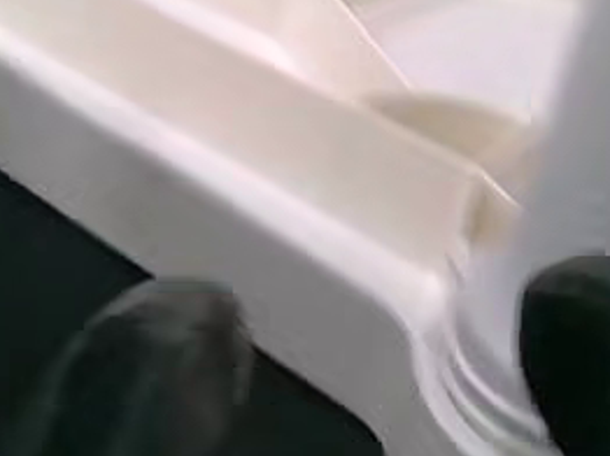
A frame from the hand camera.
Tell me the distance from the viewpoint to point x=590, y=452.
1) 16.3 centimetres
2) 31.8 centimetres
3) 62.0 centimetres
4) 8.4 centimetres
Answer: 4)
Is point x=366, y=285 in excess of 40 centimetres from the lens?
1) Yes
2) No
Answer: 2)
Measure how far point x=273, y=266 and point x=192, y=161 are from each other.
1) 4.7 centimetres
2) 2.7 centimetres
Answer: 2)
